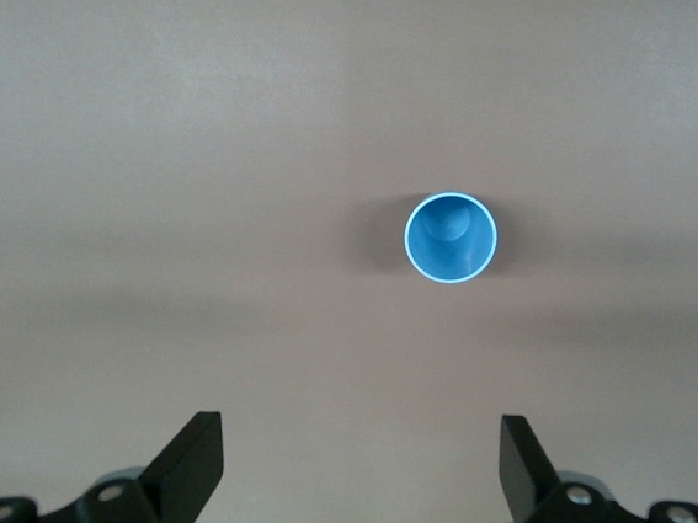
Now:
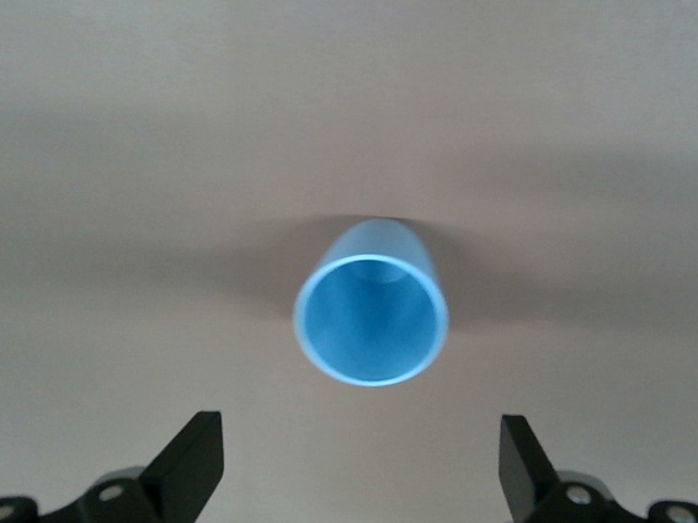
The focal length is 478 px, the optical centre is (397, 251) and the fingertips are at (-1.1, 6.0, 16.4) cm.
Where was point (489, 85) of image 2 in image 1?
[523, 100]
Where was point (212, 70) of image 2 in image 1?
[334, 104]
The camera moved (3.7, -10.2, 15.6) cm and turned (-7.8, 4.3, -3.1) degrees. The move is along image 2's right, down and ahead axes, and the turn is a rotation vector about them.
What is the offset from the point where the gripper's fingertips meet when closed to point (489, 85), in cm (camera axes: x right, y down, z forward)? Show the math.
Same point in image 1: (523, 100)
Lens distortion: small
With the camera's turn undone = (523, 100) rotated by (7.8, -4.3, 3.1) degrees = (501, 35)
Parallax in y = 35 - 85 = -50 px
Pixels from centre = 35 - 251 = -216 px
Depth = (focal length * move down - pixels from centre * move ahead) / parallax = (478 * (-10.2) - (-216) * 15.6) / (-50) = (-4875.6 - (-3369.6)) / (-50) = -1506 / (-50) = 30.1 cm
Right of the camera = (x - centre x) * depth / focal length = (489 - 397) * 30.1 / 478 = 5.8 cm
Down from the camera = (y - centre y) * depth / focal length = (85 - 251) * 30.1 / 478 = -10.5 cm
Offset = (right, down, depth) - fingertips = (5.8, -10.5, 30.1) - (-1.1, 6.0, 16.4) = (6.9, -16.5, 13.7) cm
Between the fingers? no
